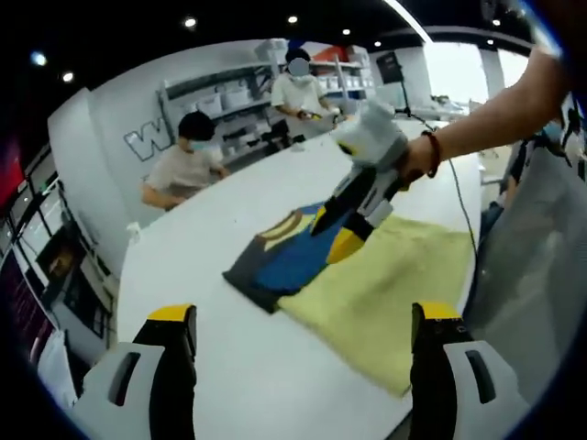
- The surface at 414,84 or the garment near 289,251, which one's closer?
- The garment near 289,251.
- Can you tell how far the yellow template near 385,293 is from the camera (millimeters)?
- ~261 millimeters.
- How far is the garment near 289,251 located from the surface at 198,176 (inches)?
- ~42.5 inches.
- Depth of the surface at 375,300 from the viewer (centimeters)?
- ~25.7 centimeters.
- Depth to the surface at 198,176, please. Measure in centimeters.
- ~117.4 centimeters.
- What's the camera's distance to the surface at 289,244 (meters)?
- ~0.416 meters.
